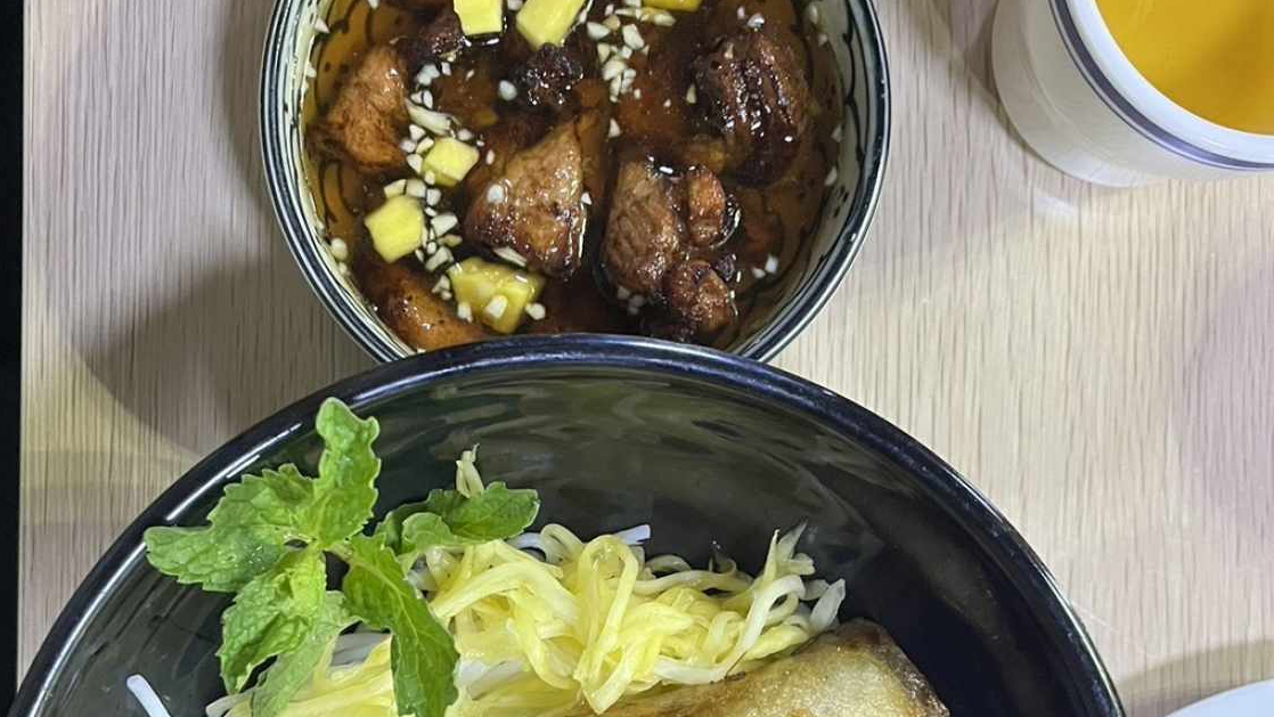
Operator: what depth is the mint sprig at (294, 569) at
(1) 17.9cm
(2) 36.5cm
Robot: 2
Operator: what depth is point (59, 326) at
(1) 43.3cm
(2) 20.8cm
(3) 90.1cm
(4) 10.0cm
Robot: 1
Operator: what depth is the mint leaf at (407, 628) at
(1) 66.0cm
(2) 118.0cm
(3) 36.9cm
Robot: 3
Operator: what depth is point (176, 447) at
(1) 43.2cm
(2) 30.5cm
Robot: 1
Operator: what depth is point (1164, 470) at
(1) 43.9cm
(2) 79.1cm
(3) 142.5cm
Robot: 1
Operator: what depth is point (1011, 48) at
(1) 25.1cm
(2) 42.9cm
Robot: 2
